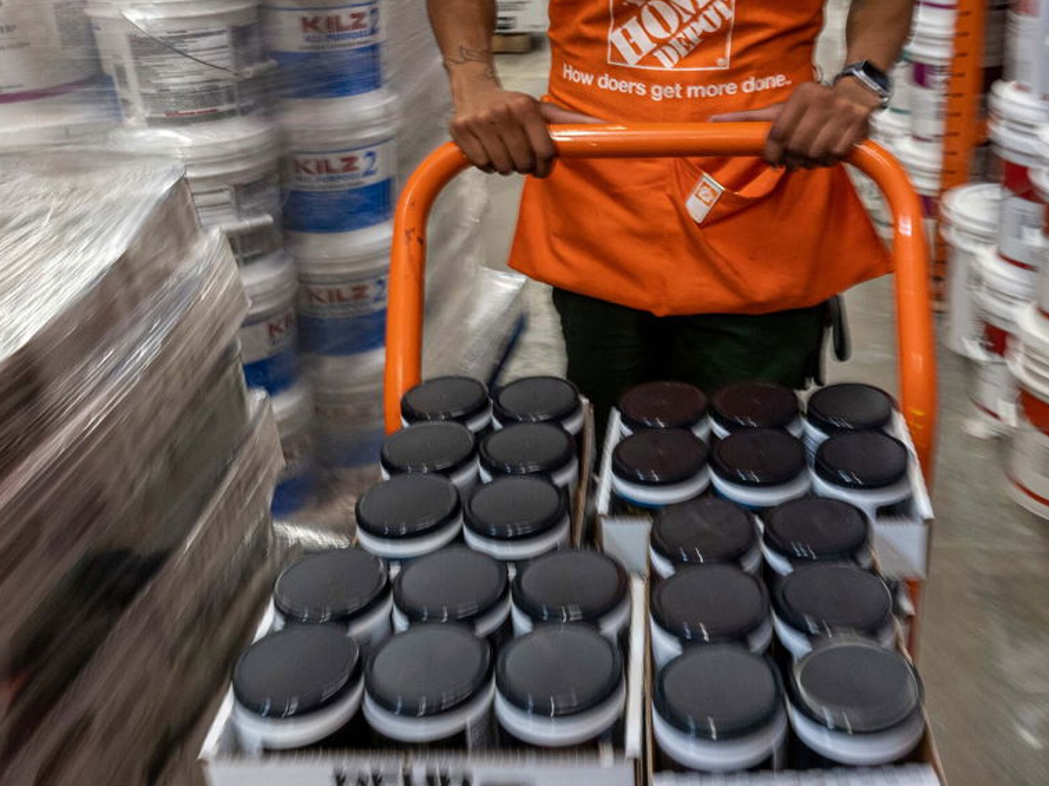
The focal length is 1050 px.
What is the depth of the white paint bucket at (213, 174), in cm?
176.5
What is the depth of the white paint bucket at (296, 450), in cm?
201.8
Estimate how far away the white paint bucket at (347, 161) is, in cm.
195.6
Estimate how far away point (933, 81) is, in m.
2.955
